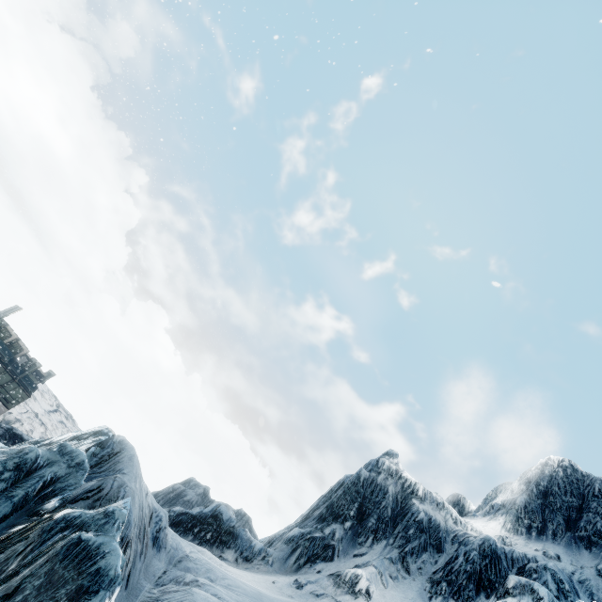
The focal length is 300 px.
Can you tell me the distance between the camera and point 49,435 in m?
39.8

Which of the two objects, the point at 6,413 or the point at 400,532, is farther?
the point at 6,413

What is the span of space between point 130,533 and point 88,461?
210cm

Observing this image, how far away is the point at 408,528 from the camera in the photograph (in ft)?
60.7

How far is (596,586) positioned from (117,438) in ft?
79.3

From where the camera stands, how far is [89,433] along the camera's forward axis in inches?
324

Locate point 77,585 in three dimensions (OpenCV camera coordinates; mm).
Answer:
(-2960, 3770, 3988)

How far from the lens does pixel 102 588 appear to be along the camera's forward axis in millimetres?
4074

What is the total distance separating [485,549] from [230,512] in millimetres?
13910

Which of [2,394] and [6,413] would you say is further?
[6,413]

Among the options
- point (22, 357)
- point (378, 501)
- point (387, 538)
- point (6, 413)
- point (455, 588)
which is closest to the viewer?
point (455, 588)

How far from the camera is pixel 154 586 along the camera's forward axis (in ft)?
24.6

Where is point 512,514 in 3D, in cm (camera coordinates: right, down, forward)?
(1535, 1555, 2188)

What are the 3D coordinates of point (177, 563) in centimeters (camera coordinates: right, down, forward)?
(-371, 788, 902)

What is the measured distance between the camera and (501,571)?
1522 cm

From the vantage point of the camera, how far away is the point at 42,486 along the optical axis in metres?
5.64

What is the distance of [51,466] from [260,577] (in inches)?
497

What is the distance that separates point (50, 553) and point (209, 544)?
47.0 feet

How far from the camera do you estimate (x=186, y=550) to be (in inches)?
406

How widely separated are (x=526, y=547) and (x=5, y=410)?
44090 mm

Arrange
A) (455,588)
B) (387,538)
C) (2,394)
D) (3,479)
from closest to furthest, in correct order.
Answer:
(3,479), (455,588), (387,538), (2,394)

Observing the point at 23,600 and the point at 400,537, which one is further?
the point at 400,537

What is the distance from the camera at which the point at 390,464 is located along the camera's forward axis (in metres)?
24.2
